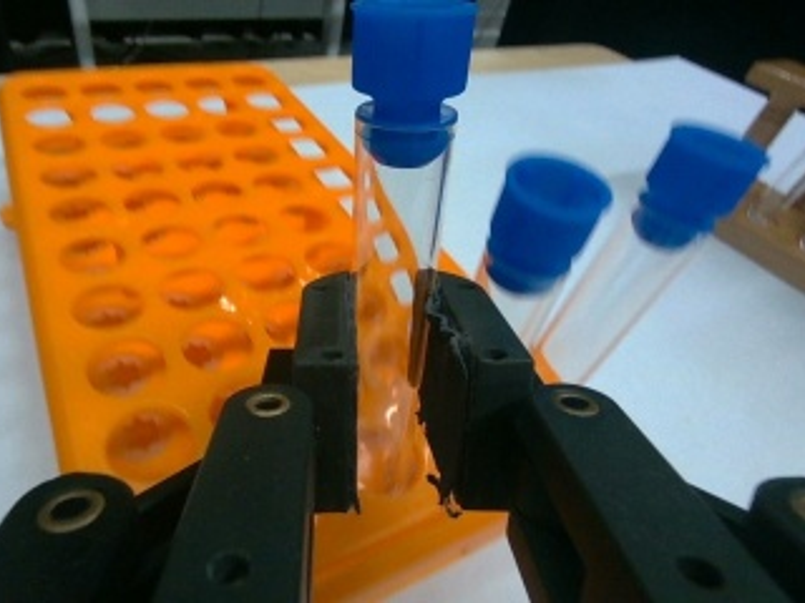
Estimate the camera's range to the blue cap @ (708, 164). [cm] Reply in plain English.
The depth is 9.1cm.
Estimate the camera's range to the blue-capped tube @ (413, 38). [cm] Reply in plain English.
The depth is 5.8cm.
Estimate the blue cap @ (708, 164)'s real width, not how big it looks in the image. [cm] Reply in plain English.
I'd say 1.5cm.
